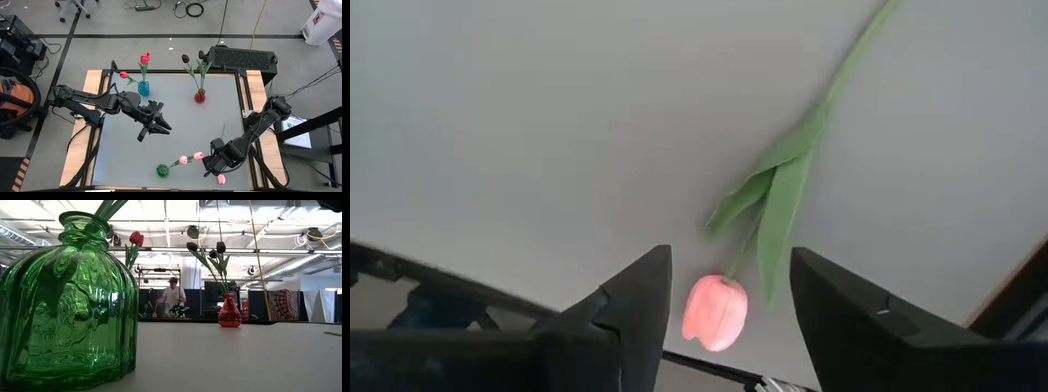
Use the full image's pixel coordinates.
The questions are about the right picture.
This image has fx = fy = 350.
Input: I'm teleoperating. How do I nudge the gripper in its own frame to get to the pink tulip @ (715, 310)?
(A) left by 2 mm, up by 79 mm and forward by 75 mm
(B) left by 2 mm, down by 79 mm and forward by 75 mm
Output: B
